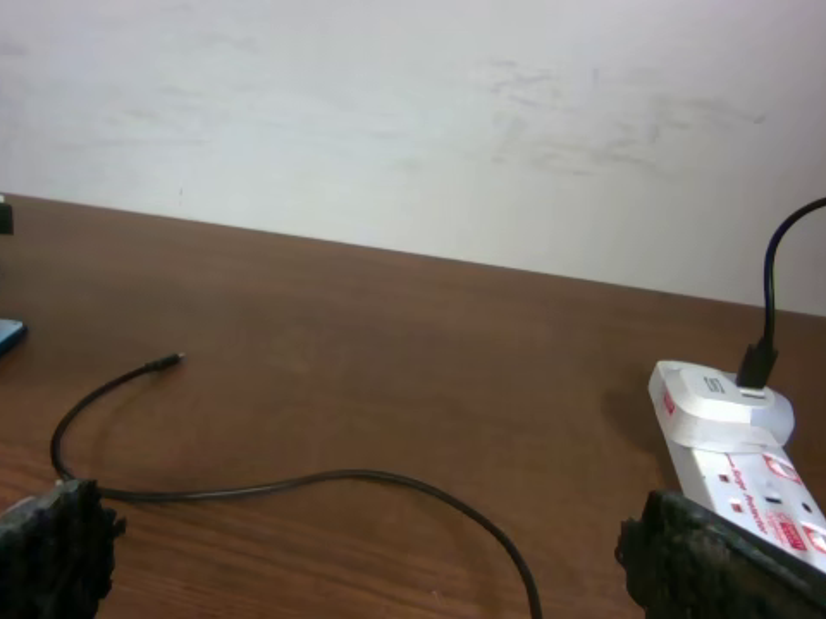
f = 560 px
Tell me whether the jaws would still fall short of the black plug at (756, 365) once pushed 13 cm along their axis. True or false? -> true
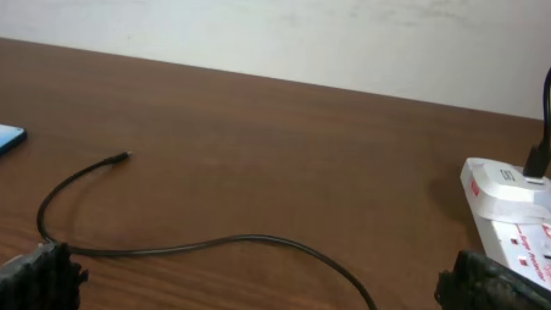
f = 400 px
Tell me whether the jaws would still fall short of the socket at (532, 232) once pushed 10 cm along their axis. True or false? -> true
